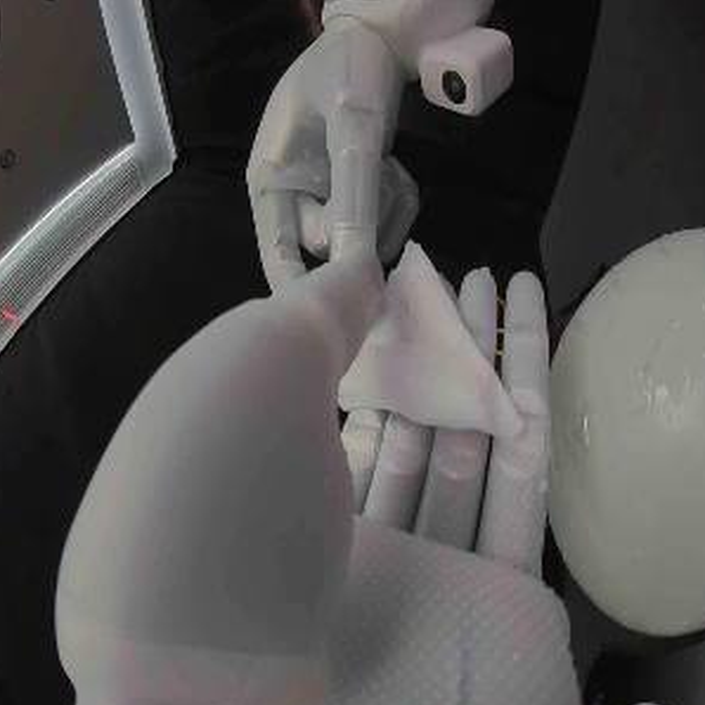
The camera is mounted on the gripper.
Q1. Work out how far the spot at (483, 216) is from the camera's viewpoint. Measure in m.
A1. about 1.016 m

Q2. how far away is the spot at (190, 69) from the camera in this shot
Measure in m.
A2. about 1.027 m

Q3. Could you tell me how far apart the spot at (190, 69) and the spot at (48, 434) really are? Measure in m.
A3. about 1.266 m

